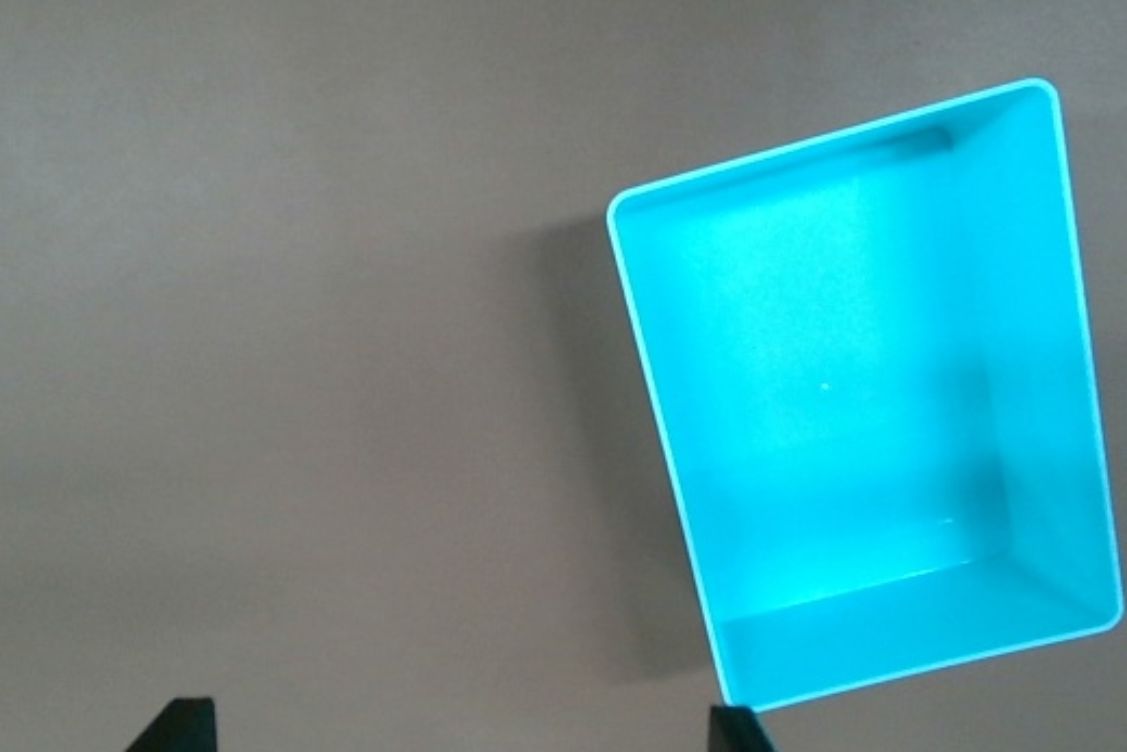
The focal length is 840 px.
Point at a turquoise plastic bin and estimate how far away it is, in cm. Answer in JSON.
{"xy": [855, 300], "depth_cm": 55.2}
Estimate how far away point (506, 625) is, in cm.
60.9
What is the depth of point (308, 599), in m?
0.608
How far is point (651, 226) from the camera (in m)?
0.545
